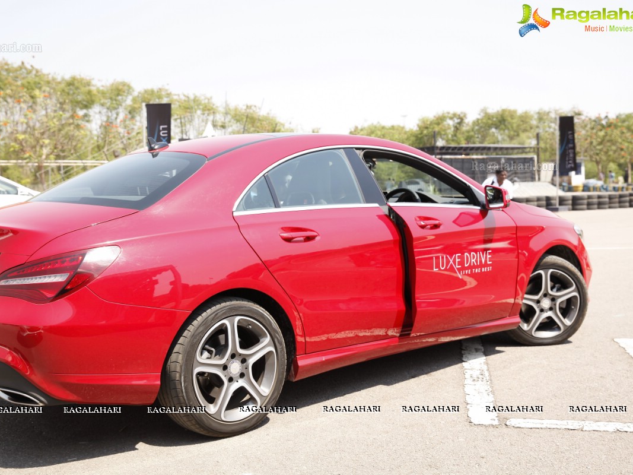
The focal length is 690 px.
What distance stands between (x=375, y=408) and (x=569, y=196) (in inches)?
1014

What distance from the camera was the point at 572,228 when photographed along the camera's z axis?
5731 millimetres

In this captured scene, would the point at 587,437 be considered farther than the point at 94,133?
No

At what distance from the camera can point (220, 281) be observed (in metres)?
3.41

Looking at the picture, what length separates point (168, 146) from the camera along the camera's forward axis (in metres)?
4.33

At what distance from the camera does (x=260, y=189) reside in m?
3.83

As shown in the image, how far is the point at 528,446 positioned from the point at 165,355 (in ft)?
6.09

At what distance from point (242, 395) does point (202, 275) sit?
2.52ft

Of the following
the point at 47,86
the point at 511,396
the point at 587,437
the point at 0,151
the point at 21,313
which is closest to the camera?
the point at 21,313

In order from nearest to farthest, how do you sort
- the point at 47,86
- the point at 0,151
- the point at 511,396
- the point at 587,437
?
the point at 587,437
the point at 511,396
the point at 0,151
the point at 47,86

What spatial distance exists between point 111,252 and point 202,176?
74cm

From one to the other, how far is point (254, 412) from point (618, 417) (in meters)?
2.03

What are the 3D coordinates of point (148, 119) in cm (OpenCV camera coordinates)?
(-491, -345, 2010)

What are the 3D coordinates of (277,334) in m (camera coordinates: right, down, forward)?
(-0.21, 0.52, 3.71)

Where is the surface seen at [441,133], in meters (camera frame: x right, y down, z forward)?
(13.72, -11.35, 76.27)

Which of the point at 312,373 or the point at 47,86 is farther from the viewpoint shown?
the point at 47,86

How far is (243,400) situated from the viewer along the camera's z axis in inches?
145

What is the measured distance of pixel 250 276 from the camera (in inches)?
139

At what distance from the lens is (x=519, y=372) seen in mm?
4851

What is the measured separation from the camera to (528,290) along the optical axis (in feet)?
17.9

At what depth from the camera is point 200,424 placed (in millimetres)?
3449

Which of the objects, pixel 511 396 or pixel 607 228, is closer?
pixel 511 396

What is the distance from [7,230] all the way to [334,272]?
1731mm
